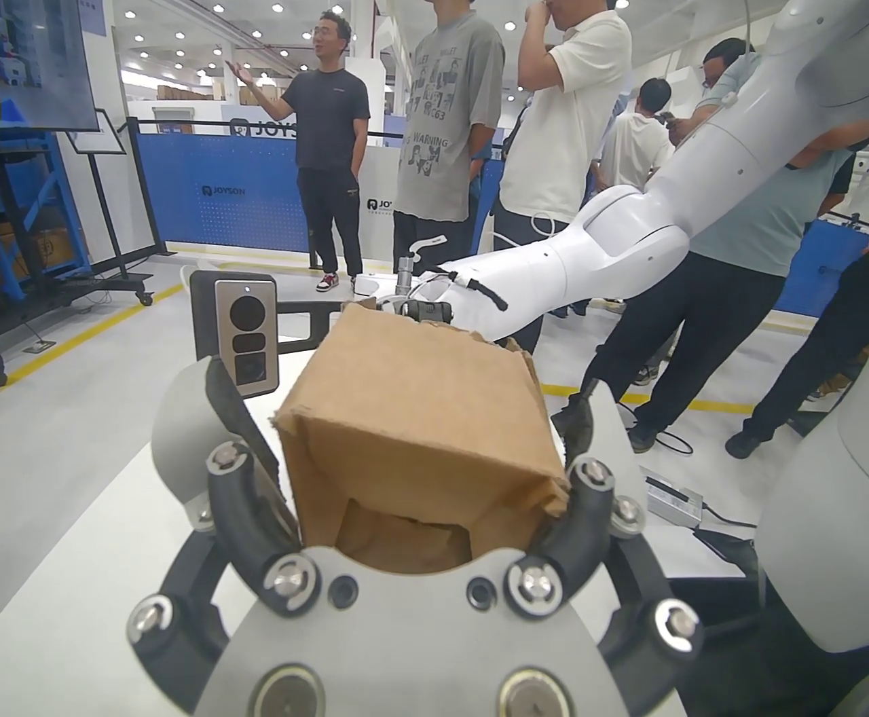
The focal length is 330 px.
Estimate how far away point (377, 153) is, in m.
2.494
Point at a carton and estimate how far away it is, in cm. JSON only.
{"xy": [414, 421], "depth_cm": 8.3}
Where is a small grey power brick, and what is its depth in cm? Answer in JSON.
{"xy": [672, 499], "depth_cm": 109.9}
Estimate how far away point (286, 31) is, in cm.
395.5
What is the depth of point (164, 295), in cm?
223.7
